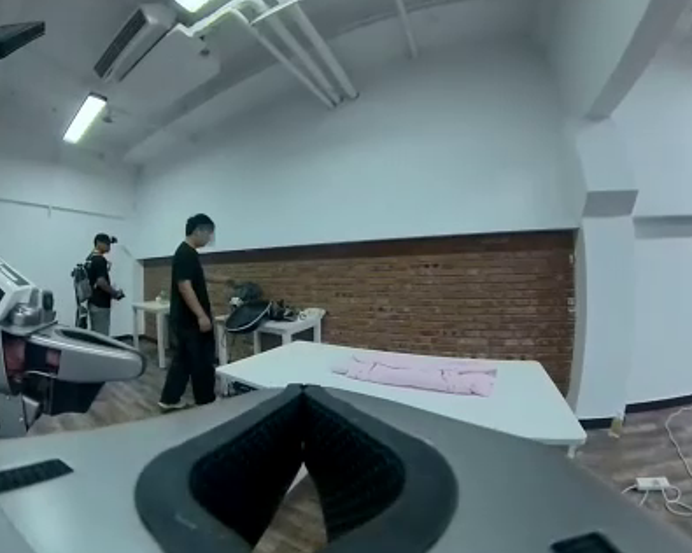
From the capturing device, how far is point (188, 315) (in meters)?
1.67

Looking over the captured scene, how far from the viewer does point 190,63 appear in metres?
1.44

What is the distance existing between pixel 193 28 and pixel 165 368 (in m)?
3.35

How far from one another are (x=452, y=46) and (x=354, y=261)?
2123mm

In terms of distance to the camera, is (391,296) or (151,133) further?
(151,133)

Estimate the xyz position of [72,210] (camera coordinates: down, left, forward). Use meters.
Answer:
(-0.933, 3.997, 2.624)

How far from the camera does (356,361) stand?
1.09 m

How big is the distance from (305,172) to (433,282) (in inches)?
58.93

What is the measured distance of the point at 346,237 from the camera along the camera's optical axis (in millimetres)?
2222

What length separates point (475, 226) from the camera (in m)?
1.85

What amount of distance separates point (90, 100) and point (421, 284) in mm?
3522

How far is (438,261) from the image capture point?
2078mm

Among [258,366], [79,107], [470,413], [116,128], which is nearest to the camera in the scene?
[470,413]

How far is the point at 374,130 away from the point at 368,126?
0.209 ft

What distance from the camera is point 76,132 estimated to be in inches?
73.52

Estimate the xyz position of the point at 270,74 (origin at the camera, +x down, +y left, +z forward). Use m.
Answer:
(-1.979, 0.679, 2.107)

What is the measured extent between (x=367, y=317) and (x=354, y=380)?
1381 mm

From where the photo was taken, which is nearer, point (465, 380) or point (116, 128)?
point (465, 380)

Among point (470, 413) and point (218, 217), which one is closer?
point (470, 413)

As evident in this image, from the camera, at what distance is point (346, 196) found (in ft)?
7.27

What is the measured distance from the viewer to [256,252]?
274.2 cm

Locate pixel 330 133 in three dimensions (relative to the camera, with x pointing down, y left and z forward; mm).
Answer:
(-1316, 118, 2254)

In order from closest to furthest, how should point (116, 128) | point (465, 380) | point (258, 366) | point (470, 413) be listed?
point (470, 413)
point (465, 380)
point (258, 366)
point (116, 128)
